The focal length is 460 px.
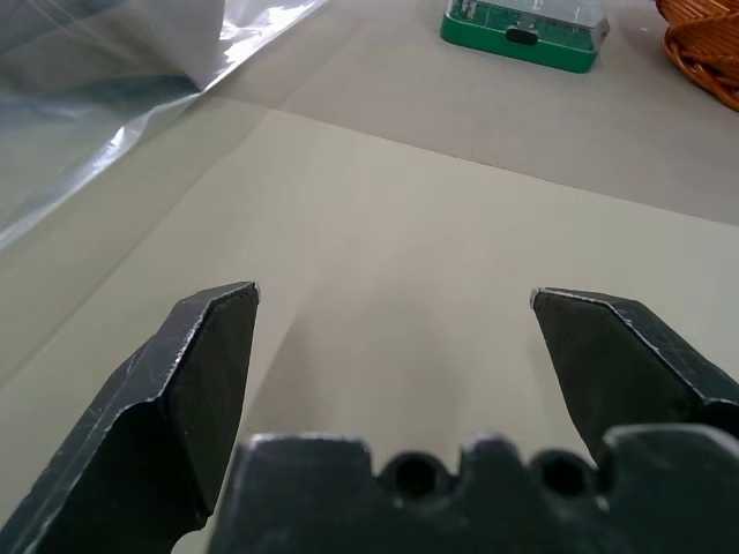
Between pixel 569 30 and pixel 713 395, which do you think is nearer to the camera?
pixel 713 395

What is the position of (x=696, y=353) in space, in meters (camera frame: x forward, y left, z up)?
(0.066, -0.049, -0.011)

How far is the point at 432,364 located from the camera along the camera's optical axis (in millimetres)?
118

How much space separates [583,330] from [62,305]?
128 millimetres

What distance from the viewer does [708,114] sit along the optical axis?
24.6 centimetres

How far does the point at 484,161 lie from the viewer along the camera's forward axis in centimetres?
18.9

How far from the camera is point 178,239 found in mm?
144

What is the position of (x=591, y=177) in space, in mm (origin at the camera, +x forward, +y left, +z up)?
(190, -96, 42)

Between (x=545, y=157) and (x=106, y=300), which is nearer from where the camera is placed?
(x=106, y=300)

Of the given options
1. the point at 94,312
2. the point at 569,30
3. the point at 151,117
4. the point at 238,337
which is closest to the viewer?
the point at 238,337

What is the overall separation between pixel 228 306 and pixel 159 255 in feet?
0.23

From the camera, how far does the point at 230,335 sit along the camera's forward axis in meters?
0.08

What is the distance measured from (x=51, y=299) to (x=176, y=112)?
0.10 meters

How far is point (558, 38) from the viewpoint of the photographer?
10.15 inches

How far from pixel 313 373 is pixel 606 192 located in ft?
0.47

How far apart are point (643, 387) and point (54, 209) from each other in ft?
0.54

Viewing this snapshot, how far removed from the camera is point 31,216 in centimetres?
14.4

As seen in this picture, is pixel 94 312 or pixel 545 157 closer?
pixel 94 312

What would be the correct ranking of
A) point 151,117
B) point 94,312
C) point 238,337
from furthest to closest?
point 151,117
point 94,312
point 238,337

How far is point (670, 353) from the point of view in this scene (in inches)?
2.61

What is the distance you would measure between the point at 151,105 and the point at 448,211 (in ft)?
0.44

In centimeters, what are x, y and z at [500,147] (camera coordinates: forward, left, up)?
(19.5, -5.9, 5.6)

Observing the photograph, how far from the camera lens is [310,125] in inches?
7.68
